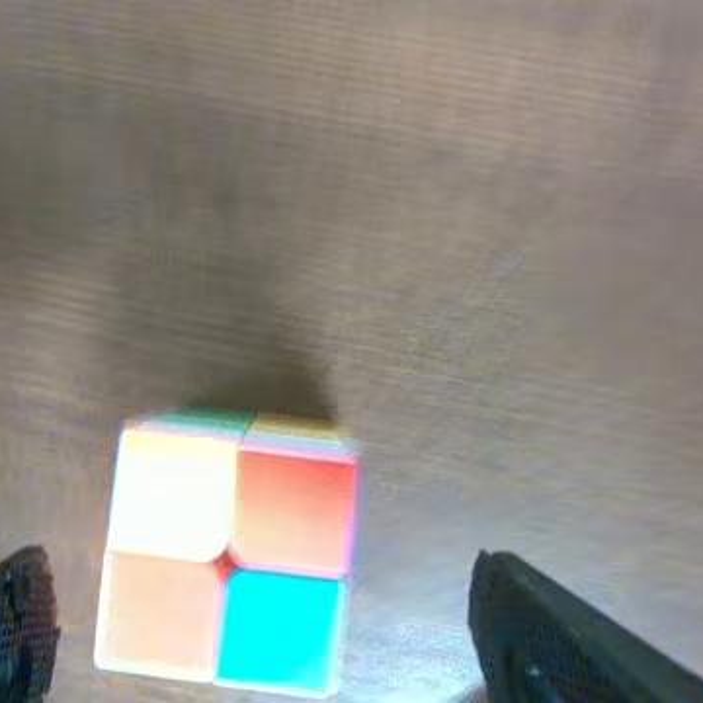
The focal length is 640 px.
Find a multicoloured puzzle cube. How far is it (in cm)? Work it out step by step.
Position in the image: (229, 539)
Endpoints: (107, 534), (350, 562)
Size in the image = √((350 - 107)² + (562 - 534)²) = 245 px
Real size ≈ 5.0 cm
Depth = focal length · real size / size in the image = 640 · 5.0 / 245 = 13.1 cm
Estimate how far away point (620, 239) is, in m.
0.179
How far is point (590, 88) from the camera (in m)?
0.179
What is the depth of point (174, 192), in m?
0.182
